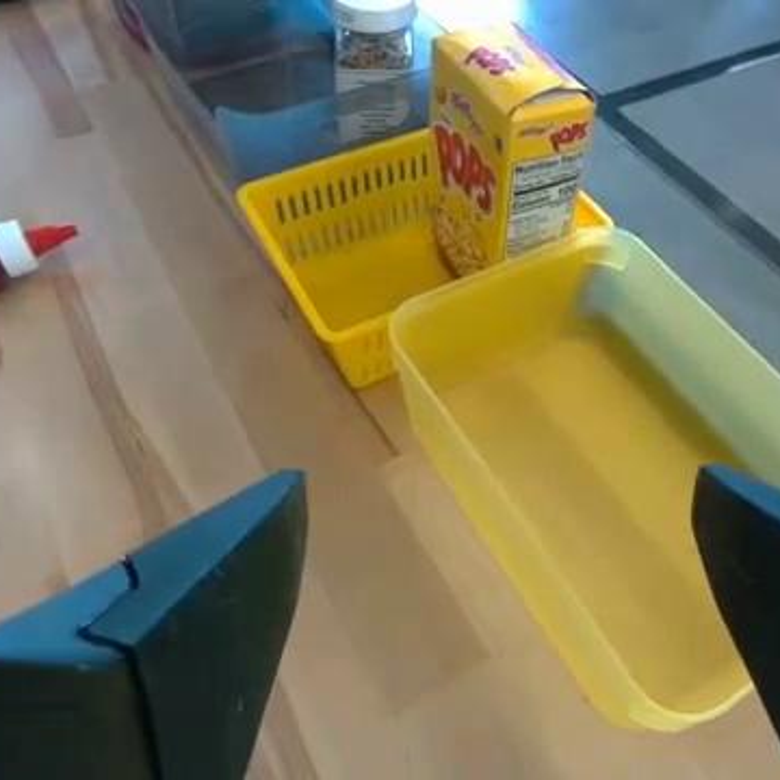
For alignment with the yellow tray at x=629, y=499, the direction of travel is right.
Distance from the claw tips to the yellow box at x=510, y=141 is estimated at 206 mm.
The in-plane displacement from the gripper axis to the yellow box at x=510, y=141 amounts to 13 mm right and 48 mm up.
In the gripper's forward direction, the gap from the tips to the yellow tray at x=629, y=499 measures 180 mm.
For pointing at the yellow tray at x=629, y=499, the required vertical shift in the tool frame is down.
